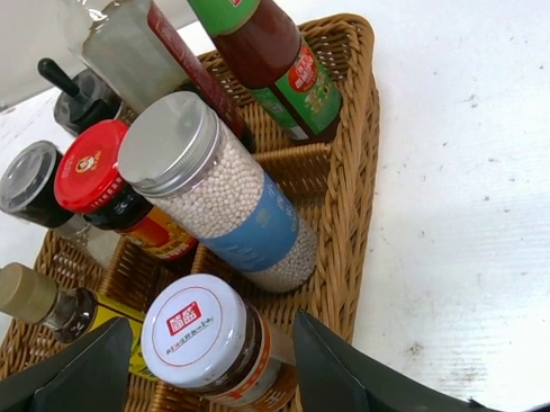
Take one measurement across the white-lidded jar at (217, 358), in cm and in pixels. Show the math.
Real span ≈ 5.4 cm
Edge pixels: (203, 395), (242, 299)
Apparent span = √((242 - 203)² + (395 - 299)²) = 104 px
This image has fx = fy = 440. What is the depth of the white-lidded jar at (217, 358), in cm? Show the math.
Distance from the camera = focal length · real span / apparent span = 440 · 5.4 / 104 = 22.8 cm
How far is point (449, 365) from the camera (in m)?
0.256
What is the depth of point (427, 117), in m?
0.331
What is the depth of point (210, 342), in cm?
22.3
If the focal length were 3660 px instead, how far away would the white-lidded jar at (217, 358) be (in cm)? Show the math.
Distance from the camera = focal length · real span / apparent span = 3660 · 5.4 / 104 = 190.0 cm
